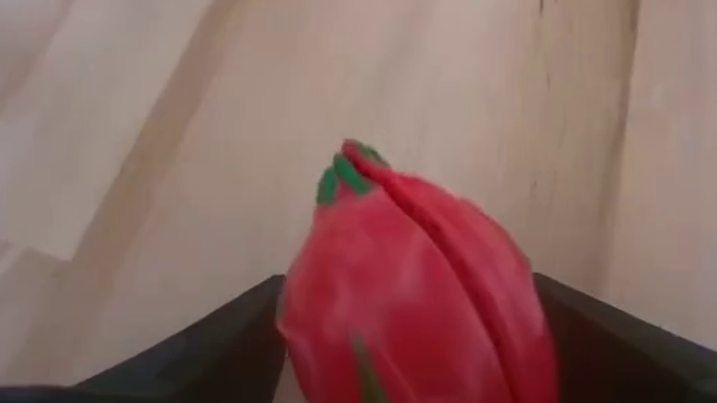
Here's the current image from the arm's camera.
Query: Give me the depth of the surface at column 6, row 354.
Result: 10.5 cm.
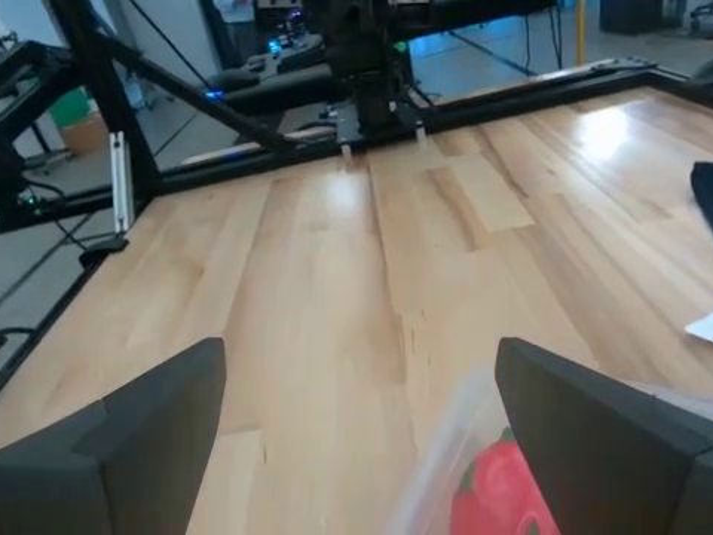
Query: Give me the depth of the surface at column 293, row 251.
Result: 48.0 cm.
